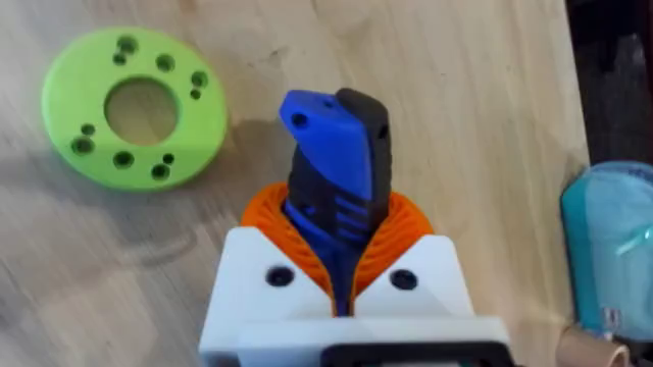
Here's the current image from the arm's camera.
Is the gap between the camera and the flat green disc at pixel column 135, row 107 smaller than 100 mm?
Nope.

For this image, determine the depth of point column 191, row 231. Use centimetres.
About 25.0 cm.

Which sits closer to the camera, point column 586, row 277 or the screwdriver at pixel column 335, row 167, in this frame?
The screwdriver at pixel column 335, row 167.

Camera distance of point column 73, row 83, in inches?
About 7.6 in.

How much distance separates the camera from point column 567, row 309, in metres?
About 0.545 m.

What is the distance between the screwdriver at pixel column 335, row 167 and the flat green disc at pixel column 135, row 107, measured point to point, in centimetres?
About 13.6 cm.

